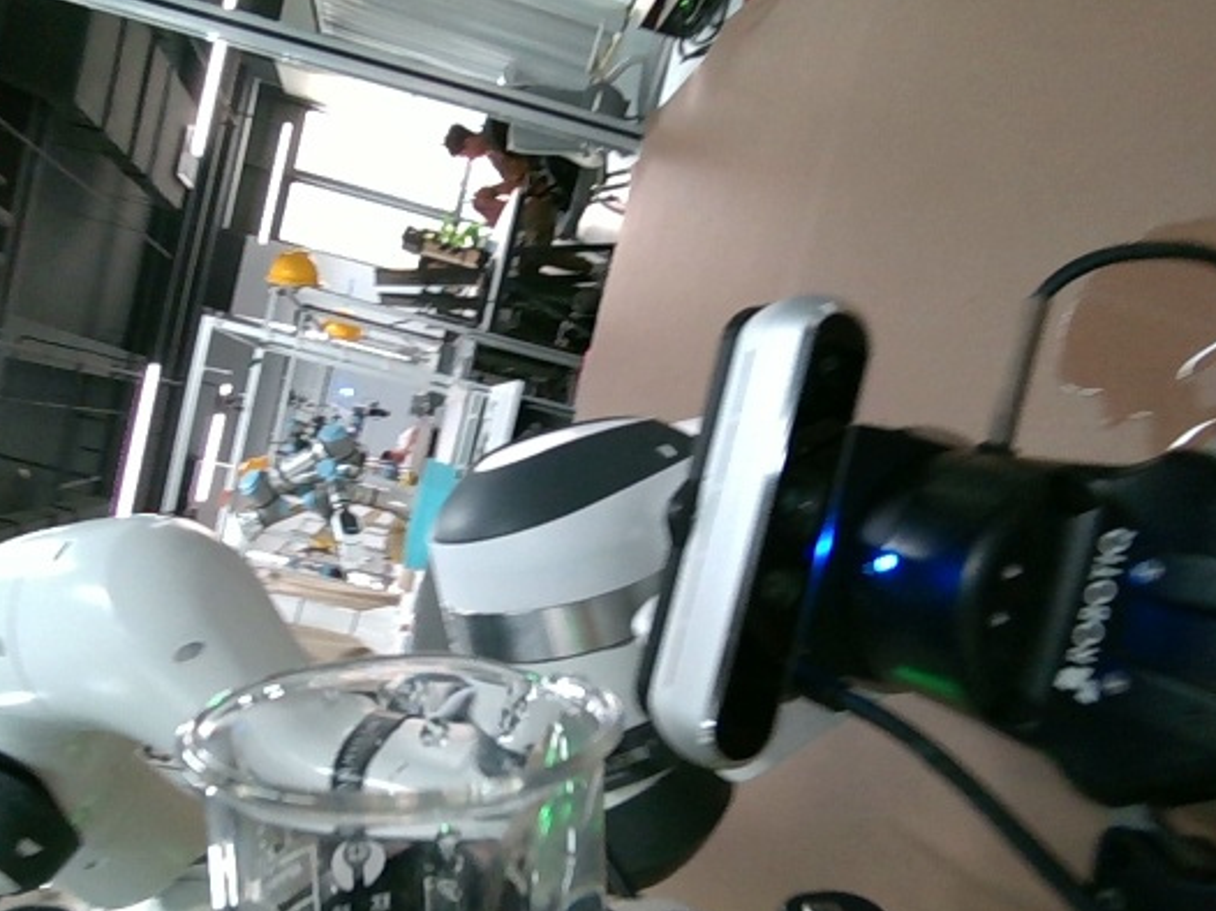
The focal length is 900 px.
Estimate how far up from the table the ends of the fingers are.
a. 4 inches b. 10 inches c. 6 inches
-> b. 10 inches
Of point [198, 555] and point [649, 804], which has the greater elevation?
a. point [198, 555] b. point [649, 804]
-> a. point [198, 555]
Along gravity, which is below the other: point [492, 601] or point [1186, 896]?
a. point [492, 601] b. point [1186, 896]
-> b. point [1186, 896]
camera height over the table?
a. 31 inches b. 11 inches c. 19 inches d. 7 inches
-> b. 11 inches
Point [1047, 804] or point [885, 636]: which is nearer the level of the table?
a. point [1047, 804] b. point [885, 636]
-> a. point [1047, 804]
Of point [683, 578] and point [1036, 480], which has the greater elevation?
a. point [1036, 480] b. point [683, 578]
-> b. point [683, 578]
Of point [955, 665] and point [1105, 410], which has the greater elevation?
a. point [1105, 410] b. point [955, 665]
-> b. point [955, 665]
